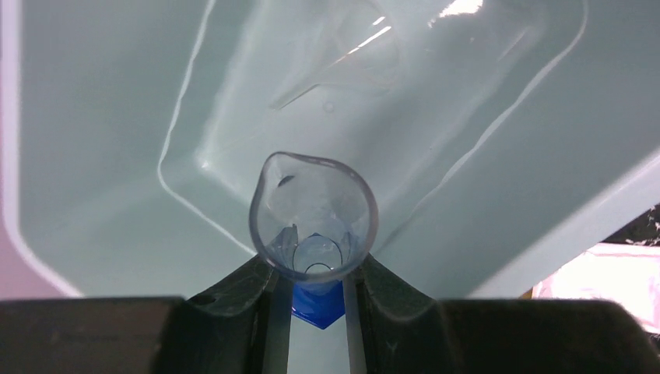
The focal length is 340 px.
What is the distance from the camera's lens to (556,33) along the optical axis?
0.595 ft

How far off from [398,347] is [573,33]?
7.92 inches

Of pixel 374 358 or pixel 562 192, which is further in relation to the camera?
pixel 562 192

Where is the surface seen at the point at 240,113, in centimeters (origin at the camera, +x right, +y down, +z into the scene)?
(-6.4, -5.9, 25.7)

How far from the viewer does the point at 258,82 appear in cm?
24.7

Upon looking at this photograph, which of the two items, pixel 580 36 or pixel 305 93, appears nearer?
pixel 580 36

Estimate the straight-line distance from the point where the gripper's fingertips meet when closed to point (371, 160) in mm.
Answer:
118

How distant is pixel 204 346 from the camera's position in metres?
0.04

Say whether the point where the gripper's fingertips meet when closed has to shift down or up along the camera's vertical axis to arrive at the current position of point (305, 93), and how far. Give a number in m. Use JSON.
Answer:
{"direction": "up", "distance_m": 0.088}

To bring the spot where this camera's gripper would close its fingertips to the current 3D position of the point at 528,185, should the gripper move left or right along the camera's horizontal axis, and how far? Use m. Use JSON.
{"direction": "right", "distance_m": 0.087}

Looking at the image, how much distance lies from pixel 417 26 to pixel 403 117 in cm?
5.7

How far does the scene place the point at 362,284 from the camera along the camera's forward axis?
0.08 metres

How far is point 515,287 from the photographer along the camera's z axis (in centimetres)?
12.0

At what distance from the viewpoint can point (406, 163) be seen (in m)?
0.24

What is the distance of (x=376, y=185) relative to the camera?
260 millimetres

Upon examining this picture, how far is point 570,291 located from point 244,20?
0.30 meters

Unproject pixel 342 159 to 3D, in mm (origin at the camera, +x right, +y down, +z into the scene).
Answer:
(15, -24, 260)

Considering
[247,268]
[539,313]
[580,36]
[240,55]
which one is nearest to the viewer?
[539,313]

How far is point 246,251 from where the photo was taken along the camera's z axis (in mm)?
265

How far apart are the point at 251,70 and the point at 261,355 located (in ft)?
0.71

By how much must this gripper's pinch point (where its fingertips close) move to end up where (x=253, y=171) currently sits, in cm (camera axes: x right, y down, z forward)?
(-5.7, -3.4, 13.6)

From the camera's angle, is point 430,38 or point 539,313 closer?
point 539,313

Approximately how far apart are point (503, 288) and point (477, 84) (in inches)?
5.39

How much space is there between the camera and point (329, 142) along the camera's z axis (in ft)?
0.84

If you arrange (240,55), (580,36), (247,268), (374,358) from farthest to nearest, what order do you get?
(240,55) > (580,36) > (247,268) > (374,358)

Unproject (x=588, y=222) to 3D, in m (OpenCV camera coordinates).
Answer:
(0.080, 0.010, 0.101)
